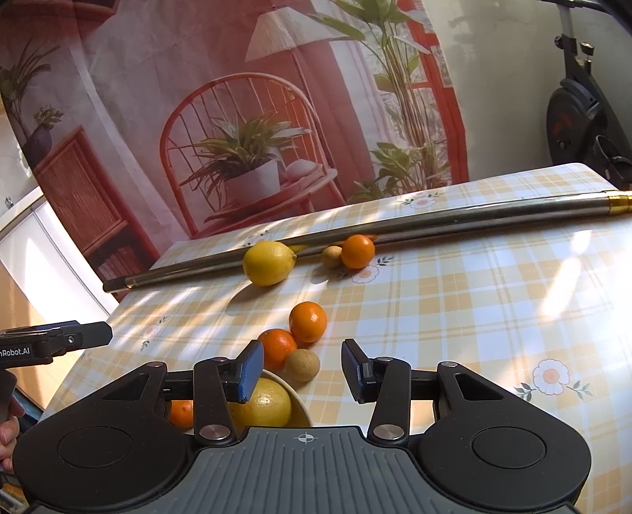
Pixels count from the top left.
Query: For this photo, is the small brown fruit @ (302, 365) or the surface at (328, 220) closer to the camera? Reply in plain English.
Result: The small brown fruit @ (302, 365), by the look of it.
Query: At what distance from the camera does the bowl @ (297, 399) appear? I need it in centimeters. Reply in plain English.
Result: It's about 18.8 centimetres away.
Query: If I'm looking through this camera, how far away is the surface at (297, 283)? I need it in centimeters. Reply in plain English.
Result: It's about 34.6 centimetres away.
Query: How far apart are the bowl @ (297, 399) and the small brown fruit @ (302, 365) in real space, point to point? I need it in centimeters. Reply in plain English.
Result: My estimate is 3.7 centimetres.
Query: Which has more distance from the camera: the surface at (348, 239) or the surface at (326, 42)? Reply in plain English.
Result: The surface at (326, 42) is more distant.
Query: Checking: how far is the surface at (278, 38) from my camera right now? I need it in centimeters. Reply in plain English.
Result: Looks like 53.1 centimetres.
